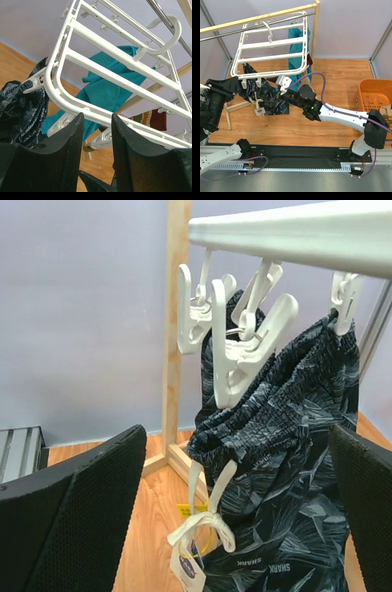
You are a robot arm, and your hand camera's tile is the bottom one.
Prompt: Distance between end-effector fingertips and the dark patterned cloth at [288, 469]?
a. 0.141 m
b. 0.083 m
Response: a

